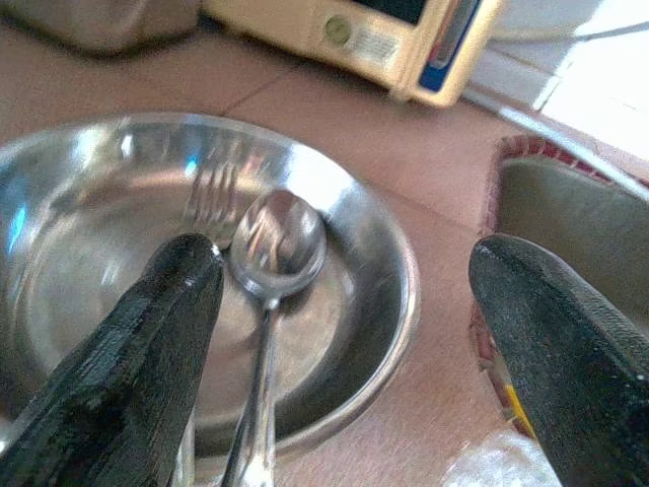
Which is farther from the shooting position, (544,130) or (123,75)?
(544,130)

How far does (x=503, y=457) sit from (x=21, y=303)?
6.60 inches

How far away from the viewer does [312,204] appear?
0.660 ft

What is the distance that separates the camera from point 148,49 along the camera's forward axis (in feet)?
0.956

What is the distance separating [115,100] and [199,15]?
121 mm

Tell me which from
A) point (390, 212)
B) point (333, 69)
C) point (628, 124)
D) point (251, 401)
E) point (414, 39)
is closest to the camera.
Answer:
point (251, 401)

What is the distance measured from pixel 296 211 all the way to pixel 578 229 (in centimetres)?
34.0

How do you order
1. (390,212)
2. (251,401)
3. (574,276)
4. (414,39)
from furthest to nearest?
(414,39)
(390,212)
(251,401)
(574,276)

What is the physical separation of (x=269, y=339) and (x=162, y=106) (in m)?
0.182

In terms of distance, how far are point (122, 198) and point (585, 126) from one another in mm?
455

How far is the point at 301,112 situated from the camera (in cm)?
29.6

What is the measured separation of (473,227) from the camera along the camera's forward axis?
25.4 cm

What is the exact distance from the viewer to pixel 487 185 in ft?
0.970

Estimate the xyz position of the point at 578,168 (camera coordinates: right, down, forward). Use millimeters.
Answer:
(234, -68, 373)

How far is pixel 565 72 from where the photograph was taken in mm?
407

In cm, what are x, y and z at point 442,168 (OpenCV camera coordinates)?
(8.4, -5.3, 29.3)

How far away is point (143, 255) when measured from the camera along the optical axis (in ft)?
0.553

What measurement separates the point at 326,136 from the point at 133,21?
14.1 cm

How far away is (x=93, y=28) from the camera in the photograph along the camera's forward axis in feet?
0.801

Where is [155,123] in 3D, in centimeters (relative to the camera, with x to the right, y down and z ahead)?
(-7.5, -5.3, 17.9)

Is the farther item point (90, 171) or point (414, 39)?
point (414, 39)

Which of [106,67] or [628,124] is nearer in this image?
[106,67]

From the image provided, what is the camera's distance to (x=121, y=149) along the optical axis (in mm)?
177
